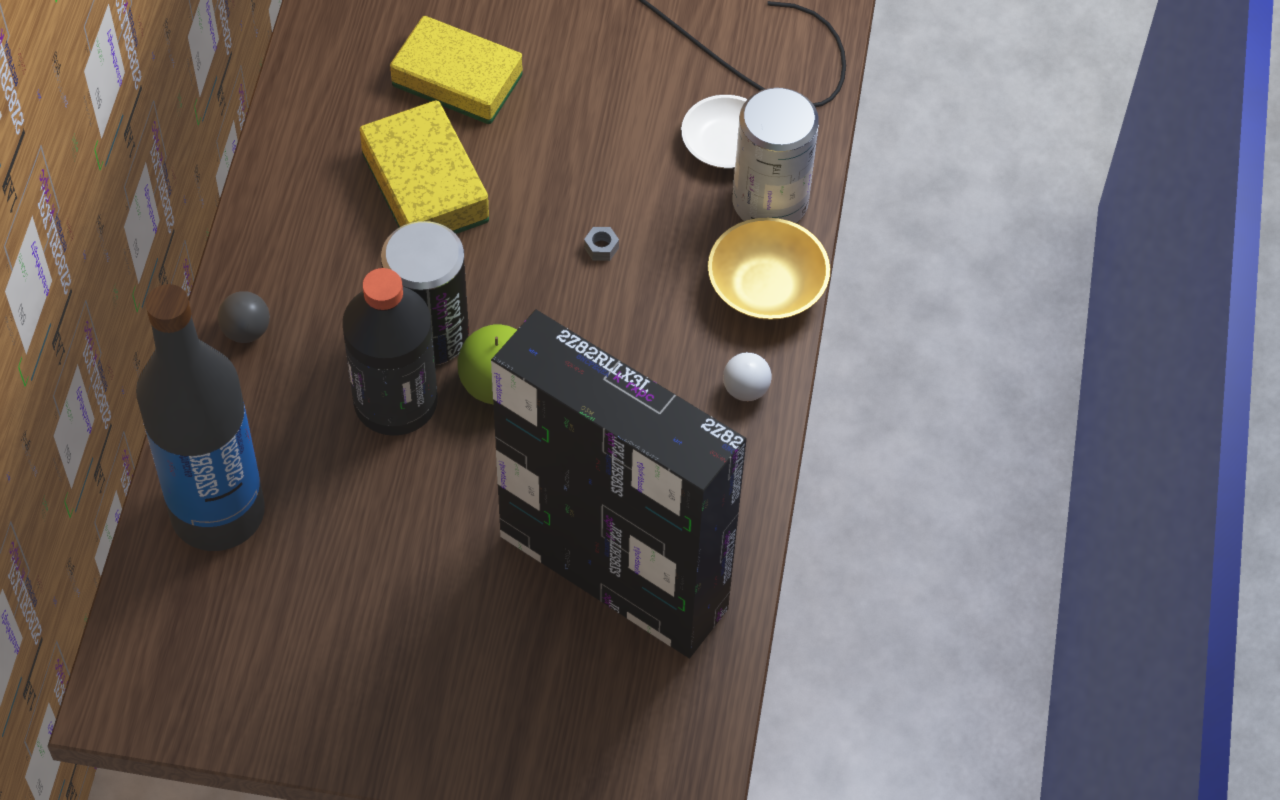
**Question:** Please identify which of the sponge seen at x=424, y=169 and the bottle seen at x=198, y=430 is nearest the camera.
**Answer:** bottle

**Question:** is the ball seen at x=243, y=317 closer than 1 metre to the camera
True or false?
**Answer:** False.

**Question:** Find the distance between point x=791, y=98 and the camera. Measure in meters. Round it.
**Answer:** 2.2

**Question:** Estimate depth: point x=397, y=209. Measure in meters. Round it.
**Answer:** 2.2

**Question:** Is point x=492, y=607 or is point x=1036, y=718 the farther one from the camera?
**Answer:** point x=1036, y=718

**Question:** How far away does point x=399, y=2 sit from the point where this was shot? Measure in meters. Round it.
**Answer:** 2.4

